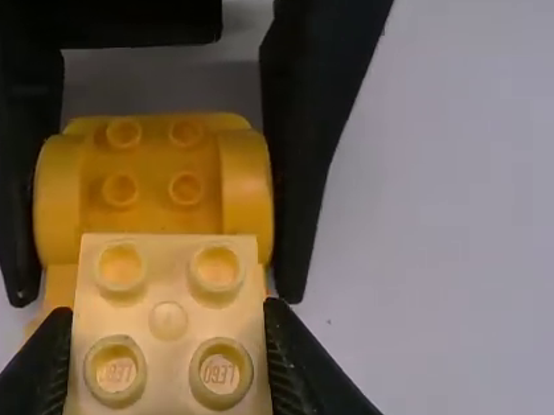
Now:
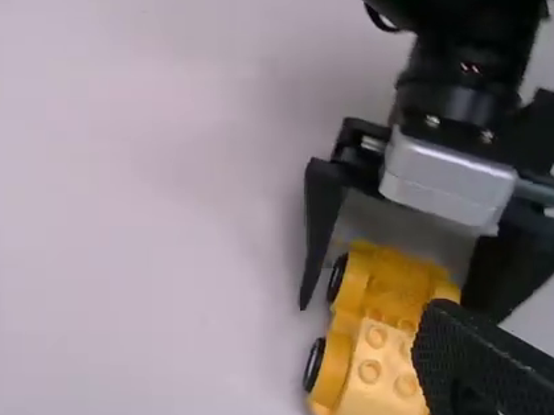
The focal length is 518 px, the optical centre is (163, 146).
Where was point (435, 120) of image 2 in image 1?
moved
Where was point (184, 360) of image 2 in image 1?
out of view
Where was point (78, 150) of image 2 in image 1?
out of view
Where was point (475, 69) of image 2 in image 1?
moved
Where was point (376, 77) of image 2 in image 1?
out of view
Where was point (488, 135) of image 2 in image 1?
moved
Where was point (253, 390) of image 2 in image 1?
out of view
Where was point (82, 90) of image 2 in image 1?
out of view
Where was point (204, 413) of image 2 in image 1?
out of view
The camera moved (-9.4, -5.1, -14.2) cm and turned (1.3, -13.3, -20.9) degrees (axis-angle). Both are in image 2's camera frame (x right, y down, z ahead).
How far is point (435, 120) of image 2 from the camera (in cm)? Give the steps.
Same point in image 1: it moved, so can't triangulate
Depth ≈ 20.6 cm
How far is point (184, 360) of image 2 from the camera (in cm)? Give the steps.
Same point in image 1: out of view, so can't triangulate
Depth ≈ 27.5 cm
